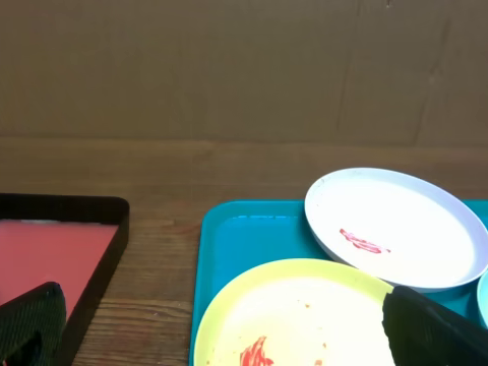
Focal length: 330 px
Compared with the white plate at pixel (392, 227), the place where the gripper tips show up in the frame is lower.
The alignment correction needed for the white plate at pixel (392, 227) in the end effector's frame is 0.19 metres to the right and 0.14 metres down.
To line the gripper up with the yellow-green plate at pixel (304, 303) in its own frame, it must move 0.15 metres down.
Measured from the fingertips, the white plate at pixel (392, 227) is 0.34 metres away.
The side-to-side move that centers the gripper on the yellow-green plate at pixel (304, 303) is 0.07 metres to the right.
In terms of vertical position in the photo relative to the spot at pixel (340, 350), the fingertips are further up.
